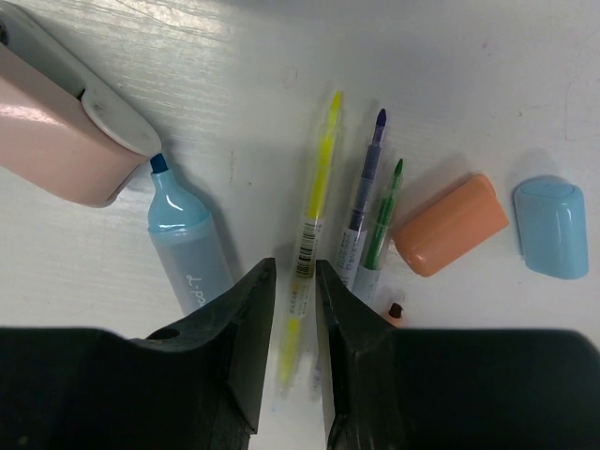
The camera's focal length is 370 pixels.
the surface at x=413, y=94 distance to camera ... 129 millimeters
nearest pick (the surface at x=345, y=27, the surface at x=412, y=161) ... the surface at x=345, y=27
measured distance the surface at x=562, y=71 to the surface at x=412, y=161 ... 61 millimeters
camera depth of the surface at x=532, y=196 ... 141 millimeters
